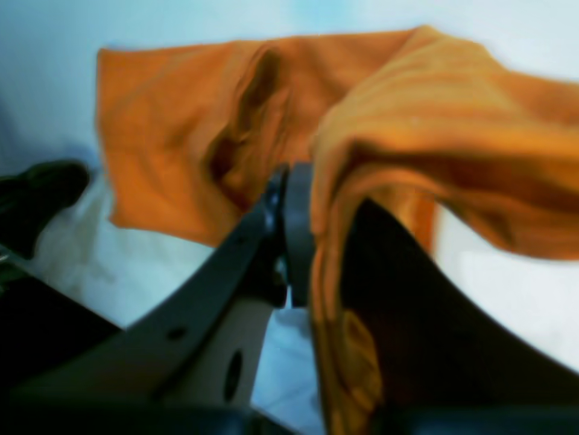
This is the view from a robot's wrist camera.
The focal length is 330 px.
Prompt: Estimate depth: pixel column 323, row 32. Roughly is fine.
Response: 21 centimeters.

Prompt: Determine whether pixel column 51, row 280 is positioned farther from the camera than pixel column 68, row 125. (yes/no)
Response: Yes.

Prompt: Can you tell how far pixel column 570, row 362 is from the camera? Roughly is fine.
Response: 17 centimeters.

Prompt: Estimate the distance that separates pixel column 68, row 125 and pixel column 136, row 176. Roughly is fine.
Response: 13 centimeters.

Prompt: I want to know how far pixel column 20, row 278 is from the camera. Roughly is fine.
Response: 43 centimeters.

